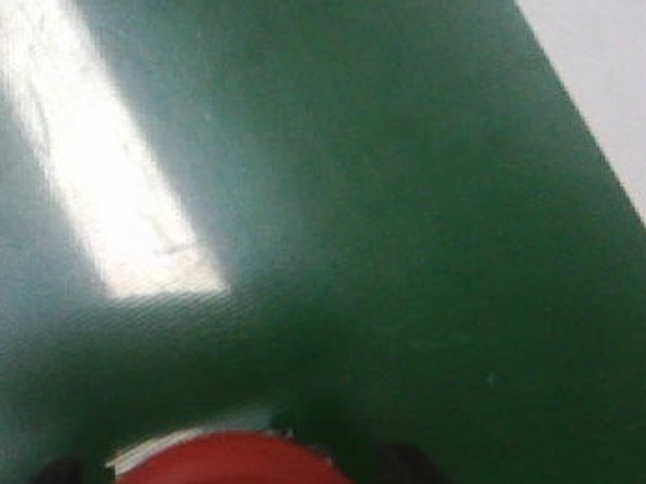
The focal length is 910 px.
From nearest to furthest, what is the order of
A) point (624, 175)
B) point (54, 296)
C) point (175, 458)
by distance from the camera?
1. point (175, 458)
2. point (54, 296)
3. point (624, 175)

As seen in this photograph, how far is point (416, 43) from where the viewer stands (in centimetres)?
18.5

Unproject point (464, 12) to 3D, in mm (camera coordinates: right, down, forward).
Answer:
(28, -45, 187)

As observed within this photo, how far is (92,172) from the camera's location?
0.571ft

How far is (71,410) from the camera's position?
0.170 meters

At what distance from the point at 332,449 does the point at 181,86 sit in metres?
0.077

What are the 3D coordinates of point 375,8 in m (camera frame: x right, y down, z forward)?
(0.010, -0.046, 0.184)

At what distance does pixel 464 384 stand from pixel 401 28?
71mm

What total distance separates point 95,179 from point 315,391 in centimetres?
5.9

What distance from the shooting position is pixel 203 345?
0.174 metres

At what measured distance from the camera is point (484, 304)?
182mm

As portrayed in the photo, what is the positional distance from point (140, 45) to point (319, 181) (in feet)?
0.144

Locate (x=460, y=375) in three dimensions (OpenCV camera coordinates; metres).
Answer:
(0.027, 0.026, 0.180)

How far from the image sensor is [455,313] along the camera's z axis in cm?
18.1

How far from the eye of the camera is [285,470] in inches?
3.83

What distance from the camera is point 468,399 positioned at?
180mm

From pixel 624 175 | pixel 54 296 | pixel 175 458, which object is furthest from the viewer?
pixel 624 175

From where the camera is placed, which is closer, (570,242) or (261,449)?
(261,449)

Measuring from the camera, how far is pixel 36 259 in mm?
171

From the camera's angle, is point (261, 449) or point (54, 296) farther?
point (54, 296)

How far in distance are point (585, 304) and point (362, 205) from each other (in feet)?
0.156

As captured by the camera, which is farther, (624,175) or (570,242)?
(624,175)
